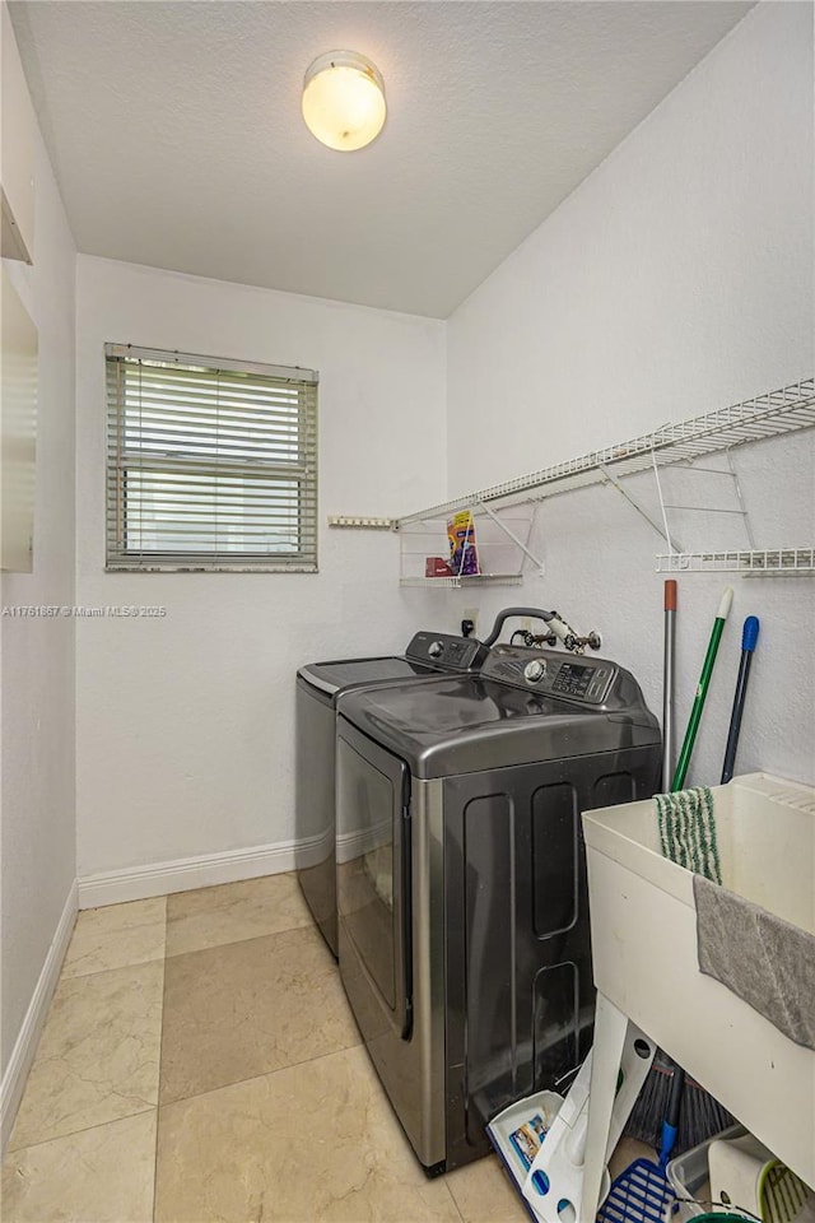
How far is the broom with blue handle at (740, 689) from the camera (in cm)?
137.2
